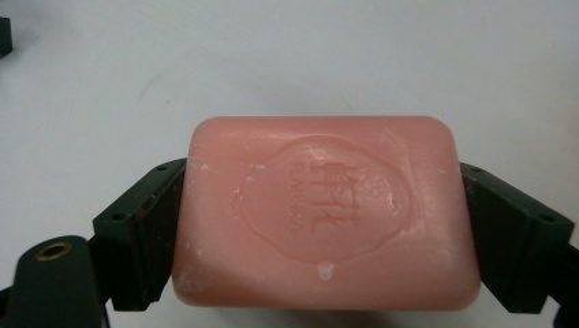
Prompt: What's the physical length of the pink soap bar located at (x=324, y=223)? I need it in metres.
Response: about 0.074 metres

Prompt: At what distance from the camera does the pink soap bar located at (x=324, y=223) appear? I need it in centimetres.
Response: about 7.3 centimetres

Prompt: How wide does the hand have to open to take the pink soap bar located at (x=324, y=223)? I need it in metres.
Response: about 0.049 metres

